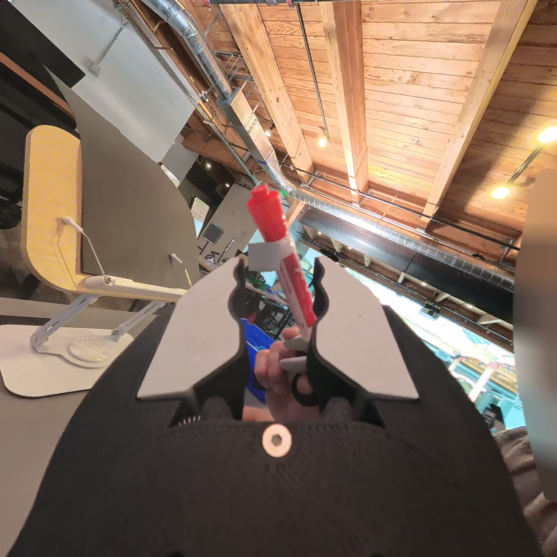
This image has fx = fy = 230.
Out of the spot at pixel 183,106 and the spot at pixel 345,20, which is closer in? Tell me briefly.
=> That would be the spot at pixel 345,20.
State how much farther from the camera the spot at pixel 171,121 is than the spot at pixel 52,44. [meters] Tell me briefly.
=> My estimate is 3.11 m.
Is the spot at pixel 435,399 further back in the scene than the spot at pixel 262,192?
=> no
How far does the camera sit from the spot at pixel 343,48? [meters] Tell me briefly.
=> Its depth is about 2.16 m.
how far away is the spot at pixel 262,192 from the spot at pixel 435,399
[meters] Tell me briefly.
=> Looks like 0.11 m.
